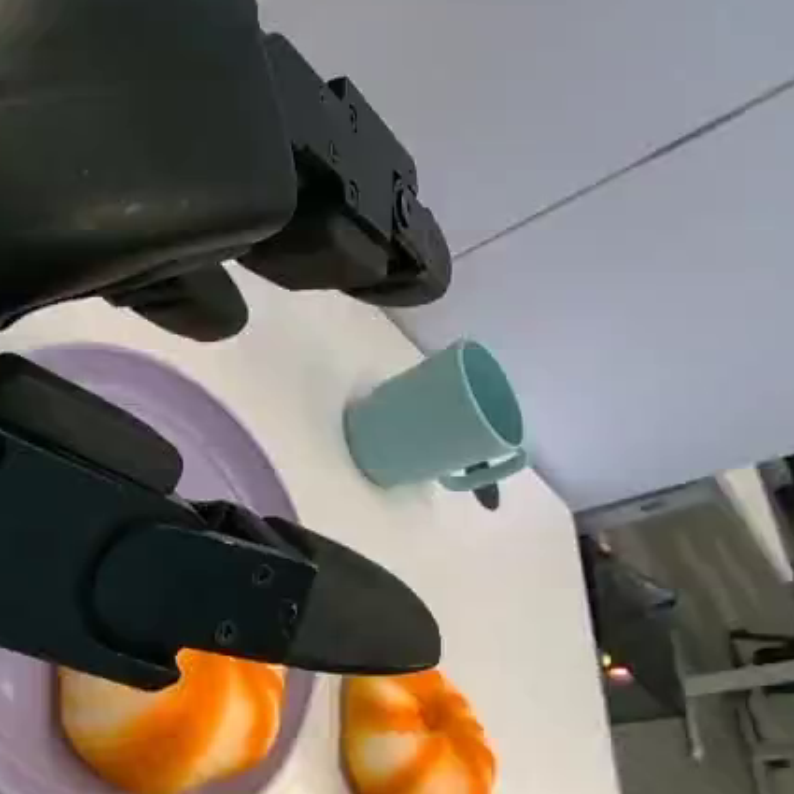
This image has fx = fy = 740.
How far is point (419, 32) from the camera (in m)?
0.44
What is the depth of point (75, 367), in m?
0.31
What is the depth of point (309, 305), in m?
0.54
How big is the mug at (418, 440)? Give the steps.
Physical size ≈ 11.8 cm
Endpoints: (361, 469), (515, 392)
Size in the image = √((515 - 361)² + (469 - 392)²) = 172 px
